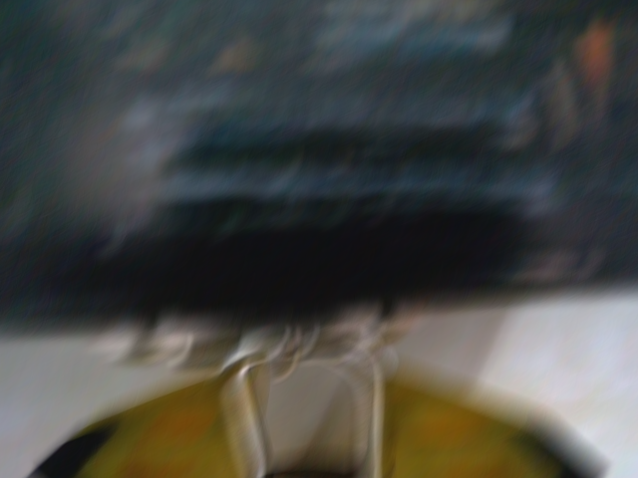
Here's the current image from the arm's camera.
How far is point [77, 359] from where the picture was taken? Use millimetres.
approx. 98mm

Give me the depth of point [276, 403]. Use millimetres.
approx. 101mm

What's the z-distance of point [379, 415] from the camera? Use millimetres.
approx. 79mm

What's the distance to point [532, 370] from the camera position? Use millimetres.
approx. 108mm

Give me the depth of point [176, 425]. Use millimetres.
approx. 72mm

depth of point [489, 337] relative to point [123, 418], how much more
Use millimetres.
approx. 42mm

